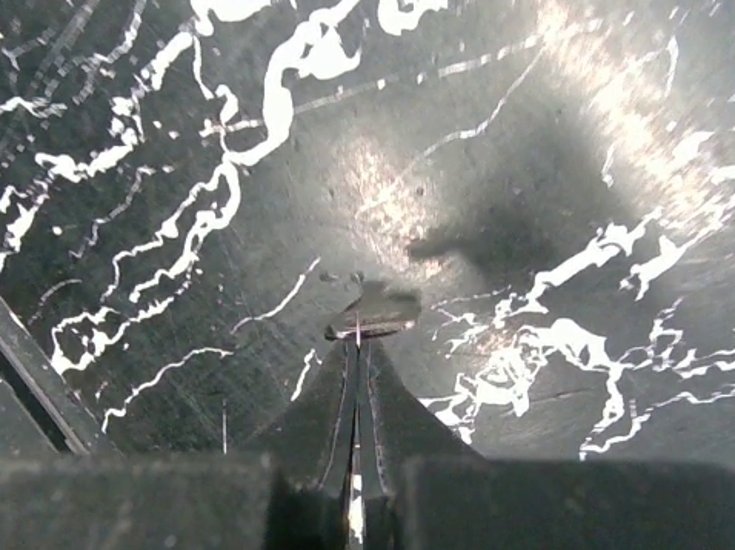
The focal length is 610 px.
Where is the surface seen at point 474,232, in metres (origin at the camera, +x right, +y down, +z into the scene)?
(0.039, -0.015, 0.219)

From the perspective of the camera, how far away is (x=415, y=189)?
0.726ft

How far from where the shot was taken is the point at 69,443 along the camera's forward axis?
31.8cm

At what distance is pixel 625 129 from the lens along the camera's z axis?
197mm

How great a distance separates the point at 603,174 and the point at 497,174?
3.5 centimetres

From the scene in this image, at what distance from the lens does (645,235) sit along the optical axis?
0.202m

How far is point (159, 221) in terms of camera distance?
25.6 centimetres

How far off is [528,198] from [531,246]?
1.7 cm

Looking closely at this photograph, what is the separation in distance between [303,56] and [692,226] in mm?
148

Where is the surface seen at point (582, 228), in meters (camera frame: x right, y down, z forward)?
(0.074, -0.016, 0.208)

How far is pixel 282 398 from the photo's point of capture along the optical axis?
26.0 cm

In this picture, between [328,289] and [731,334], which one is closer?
[731,334]

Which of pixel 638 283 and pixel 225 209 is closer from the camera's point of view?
pixel 638 283

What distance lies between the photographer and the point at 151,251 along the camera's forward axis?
261 mm

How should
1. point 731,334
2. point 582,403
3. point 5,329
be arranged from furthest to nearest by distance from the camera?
point 5,329, point 582,403, point 731,334

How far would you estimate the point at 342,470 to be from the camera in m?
0.074

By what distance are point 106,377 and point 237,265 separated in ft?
0.310

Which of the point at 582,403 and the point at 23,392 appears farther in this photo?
the point at 23,392

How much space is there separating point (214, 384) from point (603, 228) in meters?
0.174

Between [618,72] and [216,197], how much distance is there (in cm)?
15.6

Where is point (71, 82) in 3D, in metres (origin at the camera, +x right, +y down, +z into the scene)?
(-0.125, -0.081, 0.252)

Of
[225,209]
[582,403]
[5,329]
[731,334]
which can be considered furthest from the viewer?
[5,329]

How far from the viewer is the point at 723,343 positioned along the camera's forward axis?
203 millimetres
